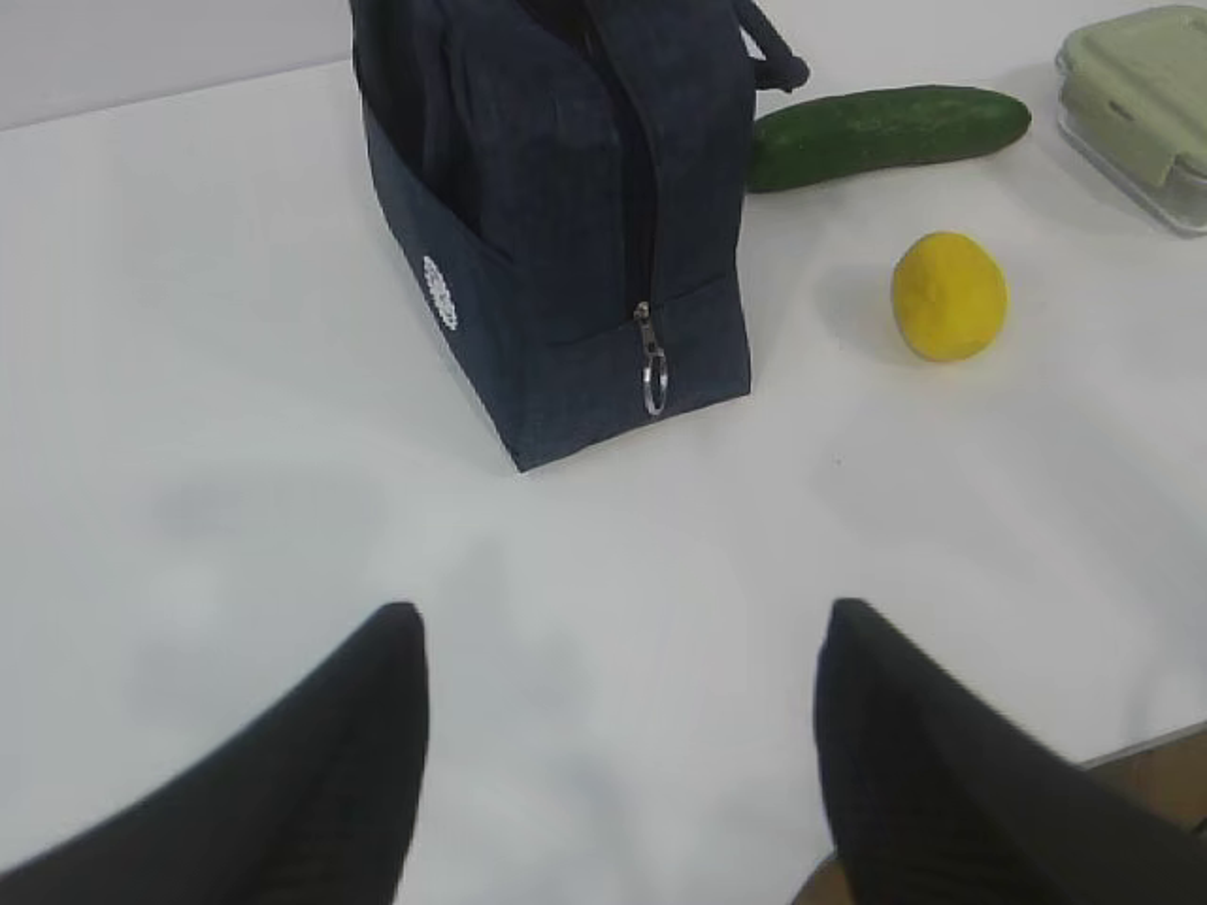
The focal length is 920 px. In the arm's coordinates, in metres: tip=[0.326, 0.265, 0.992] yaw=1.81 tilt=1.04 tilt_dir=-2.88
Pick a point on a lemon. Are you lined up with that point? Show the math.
Lemon: at (949, 287)
Spot straight below the gripper: below the image
Error right in the image ~ 0.148 m
Error up in the image ~ 0.265 m
Image right, in the arm's axes = (cos(yaw), sin(yaw)) = (cos(1.81), sin(1.81)) = (-0.237, 0.972)
Image up, in the arm's axes = (-sin(yaw), cos(yaw)) = (-0.972, -0.237)
Move = error right * image right + error up * image up = 0.148 * (-0.237, 0.972) + 0.265 * (-0.972, -0.237) = (-0.293, 0.081) m
Target = tip + move = (0.326, 0.265) + (-0.293, 0.081) = (0.033, 0.346) m
Length of the move = sqrt((-0.293)**2 + 0.081**2) = 0.304 m
Lined up (within 0.02 m)? 0.304 >= 0.02, so no
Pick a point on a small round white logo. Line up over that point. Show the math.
Small round white logo: at (438, 291)
Spot straight below the gripper: below the image
Error right in the image ~ -0.080 m
Error up in the image ~ 0.238 m
Image right, in the arm's axes = (cos(yaw), sin(yaw)) = (cos(1.81), sin(1.81)) = (-0.237, 0.972)
Image up, in the arm's axes = (-sin(yaw), cos(yaw)) = (-0.972, -0.237)
Move = error right * image right + error up * image up = -0.080 * (-0.237, 0.972) + 0.238 * (-0.972, -0.237) = (-0.212, -0.134) m
Target = tip + move = (0.326, 0.265) + (-0.212, -0.134) = (0.114, 0.131) m
Length of the move = sqrt((-0.212)**2 + (-0.134)**2) = 0.251 m
Already lined up (within 0.02 m)? 0.251 >= 0.02, so no
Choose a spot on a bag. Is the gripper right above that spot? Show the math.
Bag: at (559, 142)
Spot straight below the gripper: below the image
Error right in the image ~ -0.019 m
Error up in the image ~ 0.199 m
Image right, in the arm's axes = (cos(yaw), sin(yaw)) = (cos(1.81), sin(1.81)) = (-0.237, 0.972)
Image up, in the arm's axes = (-sin(yaw), cos(yaw)) = (-0.972, -0.237)
Move = error right * image right + error up * image up = -0.019 * (-0.237, 0.972) + 0.199 * (-0.972, -0.237) = (-0.189, -0.066) m
Target = tip + move = (0.326, 0.265) + (-0.189, -0.066) = (0.137, 0.199) m
Length of the move = sqrt((-0.189)**2 + (-0.066)**2) = 0.200 m
Lined up (within 0.02 m)? 0.200 >= 0.02, so no
